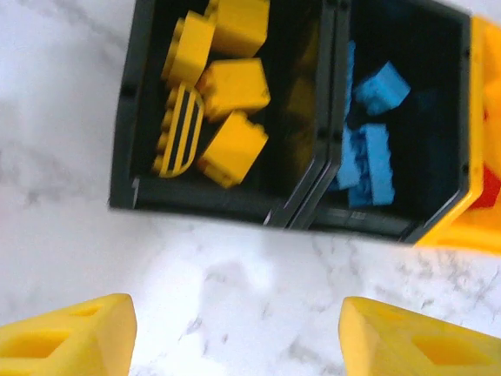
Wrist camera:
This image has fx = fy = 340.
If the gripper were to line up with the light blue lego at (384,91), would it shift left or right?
right
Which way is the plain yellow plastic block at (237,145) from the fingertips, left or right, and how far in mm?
left: 2 mm
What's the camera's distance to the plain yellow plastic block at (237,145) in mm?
234 mm
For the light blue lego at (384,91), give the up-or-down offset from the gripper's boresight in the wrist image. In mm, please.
up: 17 mm
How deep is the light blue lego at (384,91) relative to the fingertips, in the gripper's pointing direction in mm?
231 mm
